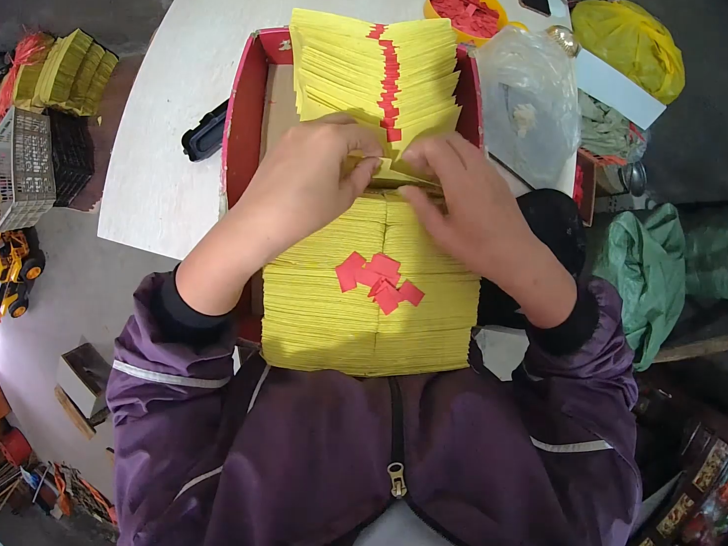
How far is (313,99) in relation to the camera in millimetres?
277

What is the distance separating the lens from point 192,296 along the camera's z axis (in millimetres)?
199

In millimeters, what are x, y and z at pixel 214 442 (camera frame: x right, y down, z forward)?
(-121, 143, 201)

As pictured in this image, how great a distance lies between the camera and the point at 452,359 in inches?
11.84

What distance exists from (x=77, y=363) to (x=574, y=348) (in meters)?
1.842

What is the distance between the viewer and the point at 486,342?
1.283 meters

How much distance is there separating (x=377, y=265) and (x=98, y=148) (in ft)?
5.487

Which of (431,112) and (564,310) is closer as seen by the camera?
(564,310)

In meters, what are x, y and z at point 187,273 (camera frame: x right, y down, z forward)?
(-0.133, 0.001, 0.202)

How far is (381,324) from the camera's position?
11.57 inches

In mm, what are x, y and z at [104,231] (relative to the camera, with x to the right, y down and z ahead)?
(-442, -69, 375)

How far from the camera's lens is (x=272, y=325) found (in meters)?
0.284

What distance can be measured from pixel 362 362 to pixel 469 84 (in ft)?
1.137

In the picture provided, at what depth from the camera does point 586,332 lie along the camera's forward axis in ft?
0.778

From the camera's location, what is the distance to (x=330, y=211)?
206mm

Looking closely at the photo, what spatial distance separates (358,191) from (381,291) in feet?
0.324

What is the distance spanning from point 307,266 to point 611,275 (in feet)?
2.586

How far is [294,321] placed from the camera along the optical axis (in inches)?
11.23

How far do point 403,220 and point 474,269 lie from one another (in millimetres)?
83
